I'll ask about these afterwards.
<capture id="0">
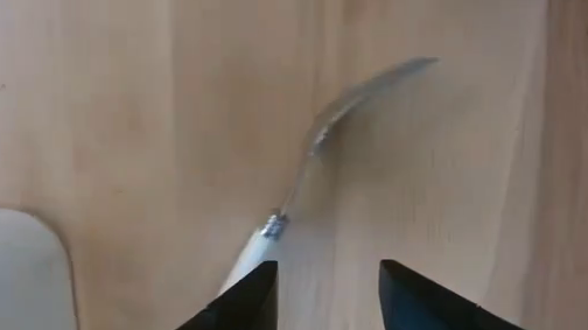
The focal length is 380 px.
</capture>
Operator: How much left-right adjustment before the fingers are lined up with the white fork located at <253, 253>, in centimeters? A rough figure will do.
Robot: Left by 3cm
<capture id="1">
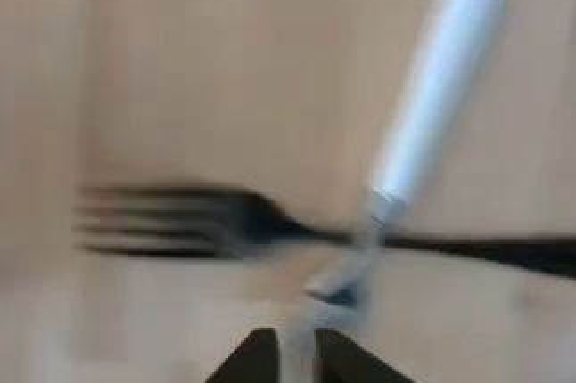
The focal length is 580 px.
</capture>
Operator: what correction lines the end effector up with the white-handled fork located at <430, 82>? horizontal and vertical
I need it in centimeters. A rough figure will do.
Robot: Right by 5cm and up by 4cm
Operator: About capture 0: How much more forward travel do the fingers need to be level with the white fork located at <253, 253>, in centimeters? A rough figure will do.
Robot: 5cm
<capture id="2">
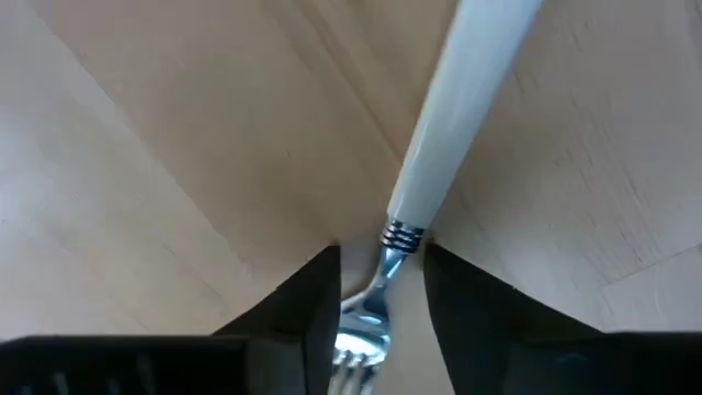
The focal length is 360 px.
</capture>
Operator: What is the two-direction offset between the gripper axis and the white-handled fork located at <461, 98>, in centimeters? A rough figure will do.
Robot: Right by 2cm and up by 5cm
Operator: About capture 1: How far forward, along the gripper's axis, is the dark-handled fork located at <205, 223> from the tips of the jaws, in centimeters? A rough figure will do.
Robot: 9cm
